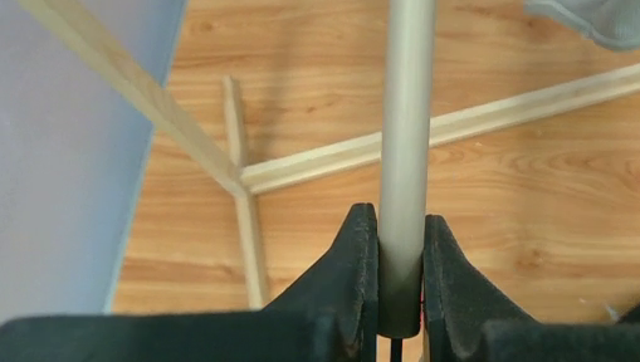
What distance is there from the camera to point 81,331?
38mm

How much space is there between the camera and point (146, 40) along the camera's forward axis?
2.212 feet

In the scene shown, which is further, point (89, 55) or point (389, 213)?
point (89, 55)

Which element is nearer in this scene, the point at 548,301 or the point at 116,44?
the point at 116,44

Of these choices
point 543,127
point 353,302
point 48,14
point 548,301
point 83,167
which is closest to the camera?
point 353,302

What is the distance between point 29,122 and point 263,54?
0.247 metres

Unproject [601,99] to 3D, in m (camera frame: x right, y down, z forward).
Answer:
(0.292, -0.084, 0.522)

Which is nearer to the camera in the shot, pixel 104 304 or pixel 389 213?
pixel 389 213

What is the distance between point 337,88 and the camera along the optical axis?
61.0 centimetres

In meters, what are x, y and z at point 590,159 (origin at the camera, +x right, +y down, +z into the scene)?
(0.272, -0.022, 0.511)

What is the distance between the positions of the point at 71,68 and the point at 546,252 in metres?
0.490

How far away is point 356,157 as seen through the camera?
0.555 meters

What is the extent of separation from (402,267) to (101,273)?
1.759 feet

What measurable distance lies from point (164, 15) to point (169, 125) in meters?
0.328

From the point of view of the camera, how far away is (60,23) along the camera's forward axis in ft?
1.050

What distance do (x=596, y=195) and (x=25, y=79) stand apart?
1.748ft

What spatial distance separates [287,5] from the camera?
671 mm

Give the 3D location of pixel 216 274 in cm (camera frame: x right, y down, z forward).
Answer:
(-9.8, 9.1, 56.2)

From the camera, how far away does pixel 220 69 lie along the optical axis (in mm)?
656

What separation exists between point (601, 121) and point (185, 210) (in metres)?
0.443

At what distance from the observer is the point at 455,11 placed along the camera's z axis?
612 millimetres

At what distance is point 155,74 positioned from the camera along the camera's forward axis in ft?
2.239

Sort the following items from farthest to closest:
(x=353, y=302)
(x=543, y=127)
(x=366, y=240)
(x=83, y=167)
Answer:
(x=83, y=167) → (x=543, y=127) → (x=366, y=240) → (x=353, y=302)
